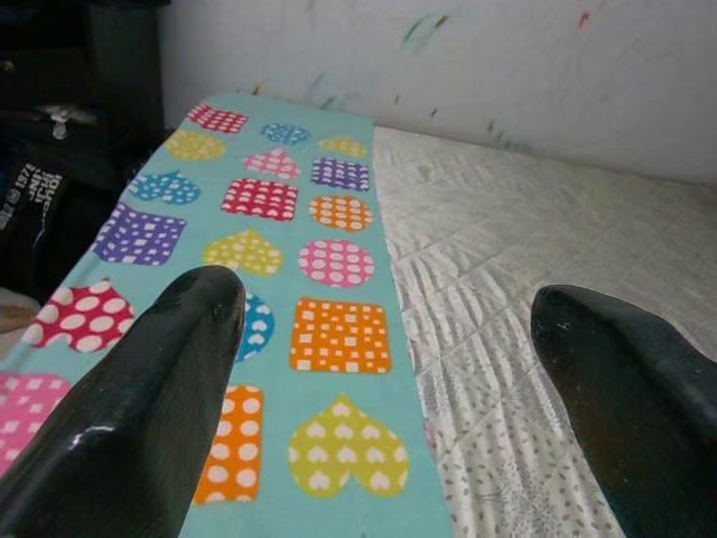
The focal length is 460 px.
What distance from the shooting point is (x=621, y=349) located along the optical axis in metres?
0.071

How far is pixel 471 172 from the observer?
119.0 cm

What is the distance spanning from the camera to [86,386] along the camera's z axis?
2.40 inches

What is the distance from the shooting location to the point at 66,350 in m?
0.517

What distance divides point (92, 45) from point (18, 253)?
0.481 m

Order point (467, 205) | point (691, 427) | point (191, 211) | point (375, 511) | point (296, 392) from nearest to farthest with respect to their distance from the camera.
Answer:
point (691, 427)
point (375, 511)
point (296, 392)
point (191, 211)
point (467, 205)

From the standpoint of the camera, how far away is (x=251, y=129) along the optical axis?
3.561ft

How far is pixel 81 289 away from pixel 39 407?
0.182 m

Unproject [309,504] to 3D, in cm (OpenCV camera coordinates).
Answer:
(-5.1, 22.4, 43.1)

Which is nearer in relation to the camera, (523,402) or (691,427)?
(691,427)

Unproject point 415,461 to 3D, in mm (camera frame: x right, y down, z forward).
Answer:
(56, 207, 488)

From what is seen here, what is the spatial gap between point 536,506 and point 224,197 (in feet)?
2.226

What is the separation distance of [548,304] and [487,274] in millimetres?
742

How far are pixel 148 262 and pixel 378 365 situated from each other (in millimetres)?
364

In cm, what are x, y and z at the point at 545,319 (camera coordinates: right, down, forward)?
(3.8, 1.1, 9.7)

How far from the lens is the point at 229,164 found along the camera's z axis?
0.933 metres

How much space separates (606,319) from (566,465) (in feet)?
1.745

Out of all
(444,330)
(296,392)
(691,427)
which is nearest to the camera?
(691,427)

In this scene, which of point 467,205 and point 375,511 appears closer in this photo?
point 375,511

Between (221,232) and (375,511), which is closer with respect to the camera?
(375,511)

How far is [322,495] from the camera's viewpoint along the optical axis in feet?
1.444

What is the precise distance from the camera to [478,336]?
67.5 cm

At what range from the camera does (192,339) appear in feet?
0.236
